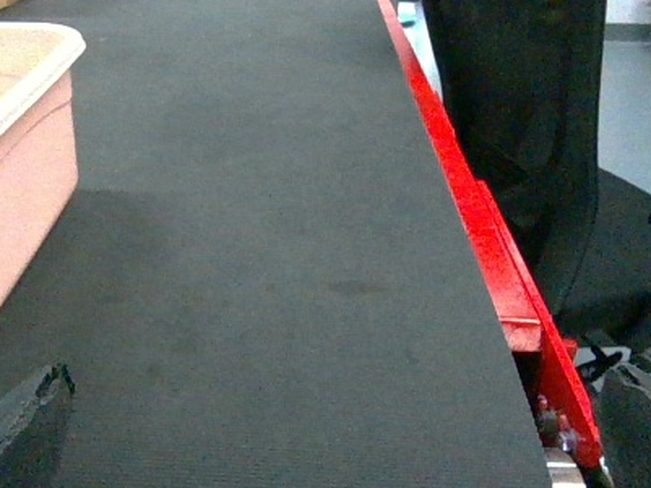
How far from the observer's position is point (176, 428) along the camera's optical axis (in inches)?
14.48

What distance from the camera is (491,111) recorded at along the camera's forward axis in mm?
1142

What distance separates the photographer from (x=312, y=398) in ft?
1.29

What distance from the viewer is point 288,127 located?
75.9 cm

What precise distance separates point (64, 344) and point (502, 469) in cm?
27.8

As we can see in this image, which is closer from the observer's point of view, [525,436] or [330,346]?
[525,436]

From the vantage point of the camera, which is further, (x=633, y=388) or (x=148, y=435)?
(x=148, y=435)

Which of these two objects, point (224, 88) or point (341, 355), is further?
point (224, 88)

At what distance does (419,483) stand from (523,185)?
0.80 metres

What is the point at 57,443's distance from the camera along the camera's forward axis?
98mm

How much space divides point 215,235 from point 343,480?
10.02 inches

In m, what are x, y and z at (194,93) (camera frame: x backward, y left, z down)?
(-0.844, 0.173, -0.198)

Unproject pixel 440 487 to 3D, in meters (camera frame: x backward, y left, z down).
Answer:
(-0.354, -0.061, 0.130)

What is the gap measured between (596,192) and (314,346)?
28.85 inches

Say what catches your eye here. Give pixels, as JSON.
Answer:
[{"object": "black mesh office chair", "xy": [551, 77]}]

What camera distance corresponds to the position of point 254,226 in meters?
0.56

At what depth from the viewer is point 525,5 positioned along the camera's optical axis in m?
0.90

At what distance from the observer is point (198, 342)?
0.43 metres
